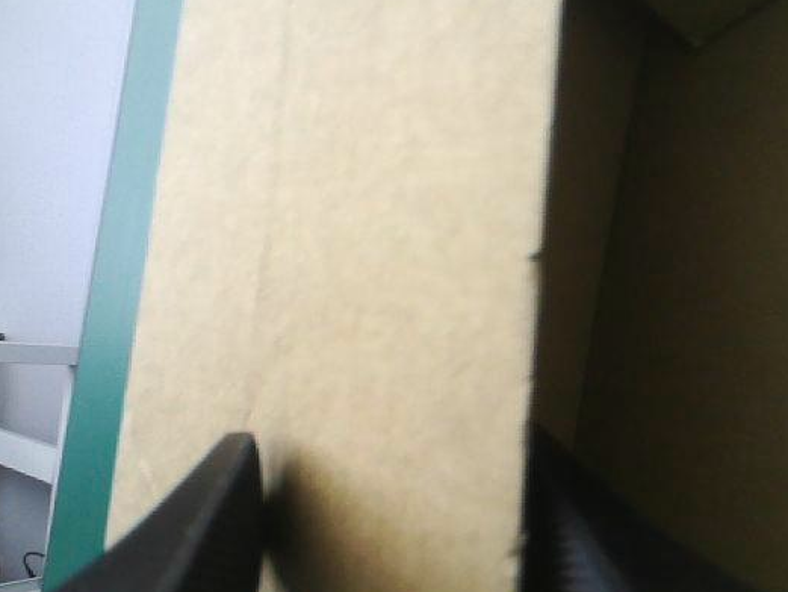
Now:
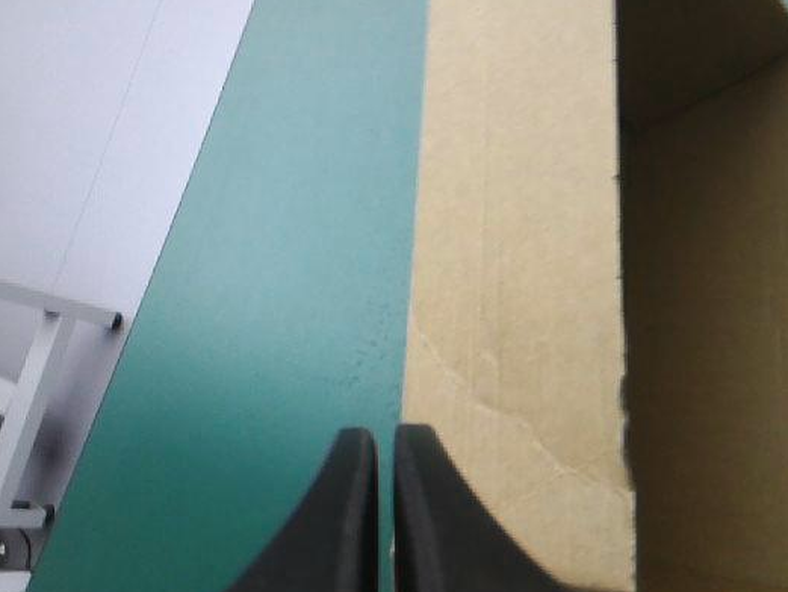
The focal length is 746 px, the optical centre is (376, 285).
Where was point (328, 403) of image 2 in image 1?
hidden
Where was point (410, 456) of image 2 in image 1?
on the gripper
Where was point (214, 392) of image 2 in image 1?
hidden
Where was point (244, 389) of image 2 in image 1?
hidden
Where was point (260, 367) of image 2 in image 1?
hidden
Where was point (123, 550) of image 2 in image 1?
out of view
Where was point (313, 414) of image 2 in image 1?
hidden
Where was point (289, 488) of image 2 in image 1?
out of view
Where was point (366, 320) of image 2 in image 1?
hidden
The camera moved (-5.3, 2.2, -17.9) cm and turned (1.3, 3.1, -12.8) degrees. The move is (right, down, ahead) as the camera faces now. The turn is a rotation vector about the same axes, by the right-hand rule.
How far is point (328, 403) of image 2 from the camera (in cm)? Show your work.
Match in image 1: hidden, so can't triangulate
Depth ≈ 54.5 cm
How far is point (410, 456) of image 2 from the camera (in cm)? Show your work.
Match in image 1: it moves with the camera, so can't triangulate
Depth ≈ 10.2 cm
